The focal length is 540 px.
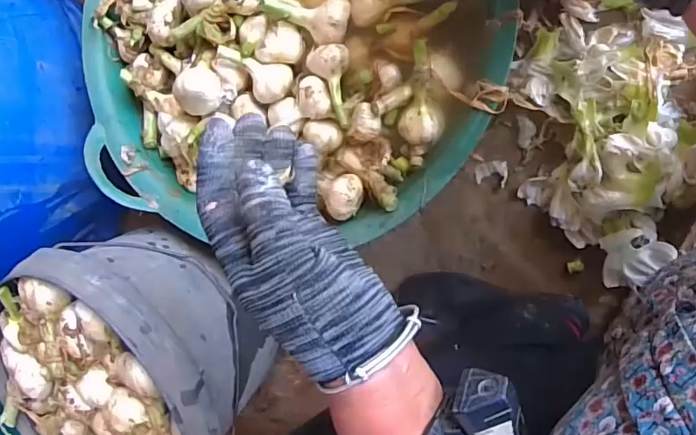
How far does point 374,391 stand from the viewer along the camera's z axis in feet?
0.896

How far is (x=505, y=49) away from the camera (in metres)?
0.475

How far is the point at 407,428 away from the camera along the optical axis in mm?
278

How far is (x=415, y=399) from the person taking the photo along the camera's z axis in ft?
0.939

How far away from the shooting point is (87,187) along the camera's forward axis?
735 millimetres

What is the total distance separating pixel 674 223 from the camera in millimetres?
586

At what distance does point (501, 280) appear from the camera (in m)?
0.708

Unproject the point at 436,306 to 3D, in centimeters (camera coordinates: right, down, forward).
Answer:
(10.7, 11.3, 67.2)

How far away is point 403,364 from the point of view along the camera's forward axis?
284 millimetres

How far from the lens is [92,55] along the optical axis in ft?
2.034
